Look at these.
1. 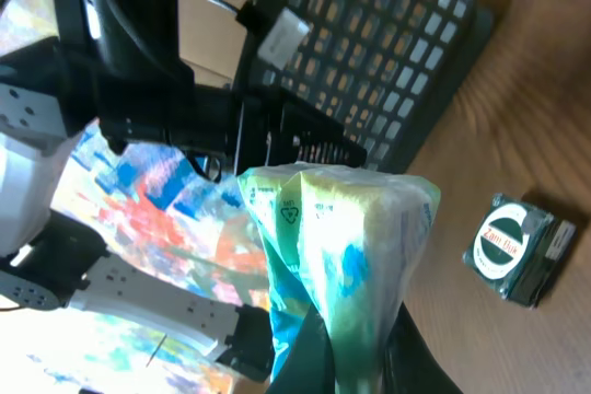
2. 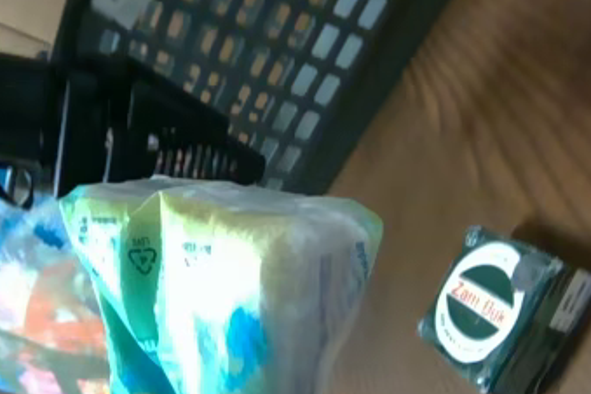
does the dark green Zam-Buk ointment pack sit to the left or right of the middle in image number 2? Right
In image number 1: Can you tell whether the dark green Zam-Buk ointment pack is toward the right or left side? Right
